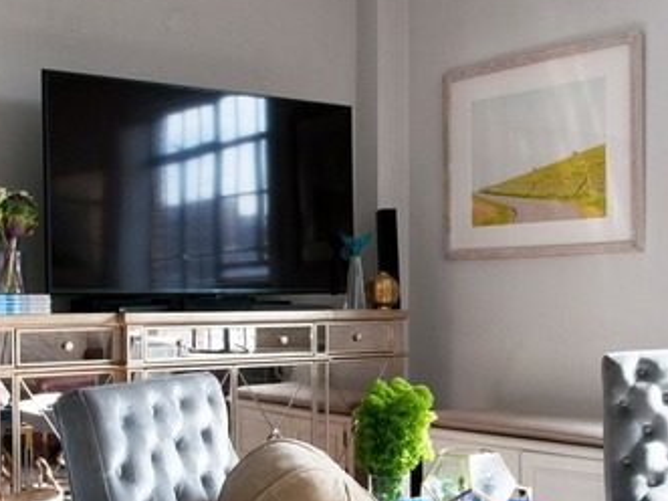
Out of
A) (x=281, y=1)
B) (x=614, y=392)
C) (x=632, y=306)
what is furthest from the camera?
(x=281, y=1)

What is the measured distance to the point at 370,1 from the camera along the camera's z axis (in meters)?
5.20

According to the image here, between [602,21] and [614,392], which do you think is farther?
[602,21]

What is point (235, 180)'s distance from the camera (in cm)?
444

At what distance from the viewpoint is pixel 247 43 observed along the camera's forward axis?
4.90 m

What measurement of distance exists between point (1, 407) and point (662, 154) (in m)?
2.42

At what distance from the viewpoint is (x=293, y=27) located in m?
5.04

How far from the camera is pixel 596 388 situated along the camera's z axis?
4.30m

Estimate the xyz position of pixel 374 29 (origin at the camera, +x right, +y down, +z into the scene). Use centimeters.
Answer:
(18, -97, 516)

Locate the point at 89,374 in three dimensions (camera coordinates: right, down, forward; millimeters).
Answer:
(-811, 414, 3820)

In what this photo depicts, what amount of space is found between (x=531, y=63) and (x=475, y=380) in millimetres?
1324

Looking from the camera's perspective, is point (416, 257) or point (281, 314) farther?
point (416, 257)

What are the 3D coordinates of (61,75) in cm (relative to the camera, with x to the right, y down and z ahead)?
(-93, -59, 399)

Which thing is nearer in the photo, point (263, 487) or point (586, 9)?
point (263, 487)

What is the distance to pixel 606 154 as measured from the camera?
430 cm

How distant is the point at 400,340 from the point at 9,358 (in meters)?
1.76

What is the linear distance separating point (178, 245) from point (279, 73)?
109 centimetres

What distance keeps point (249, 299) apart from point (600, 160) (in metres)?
1.47

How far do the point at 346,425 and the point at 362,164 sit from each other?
1.26m

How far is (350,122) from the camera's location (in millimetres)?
4814

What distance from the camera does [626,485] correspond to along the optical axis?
2821mm

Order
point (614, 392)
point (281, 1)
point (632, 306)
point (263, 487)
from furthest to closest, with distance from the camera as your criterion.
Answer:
point (281, 1) → point (632, 306) → point (614, 392) → point (263, 487)

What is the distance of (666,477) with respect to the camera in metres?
2.84
